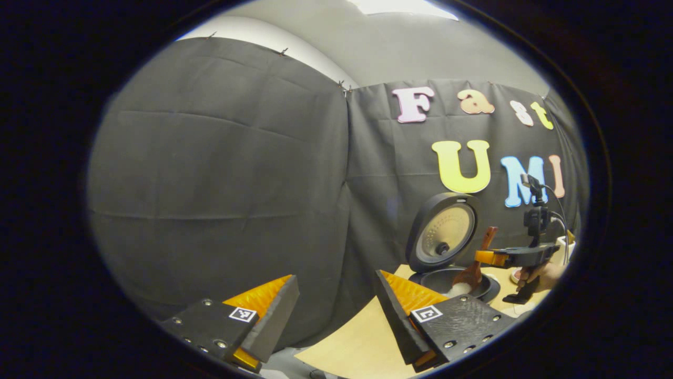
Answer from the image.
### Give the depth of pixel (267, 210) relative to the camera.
67.1 cm or so.

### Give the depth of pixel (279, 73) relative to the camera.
72.9 cm or so.

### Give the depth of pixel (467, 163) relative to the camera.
71.8 cm or so.

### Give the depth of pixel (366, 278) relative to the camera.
97.0 cm or so.

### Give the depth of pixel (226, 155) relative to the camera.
53.8 cm or so.

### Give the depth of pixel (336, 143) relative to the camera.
105.7 cm or so.

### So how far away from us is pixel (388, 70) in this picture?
Roughly 210.0 cm from the viewpoint.

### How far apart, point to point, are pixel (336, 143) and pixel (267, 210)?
Best guess: 65.8 cm.

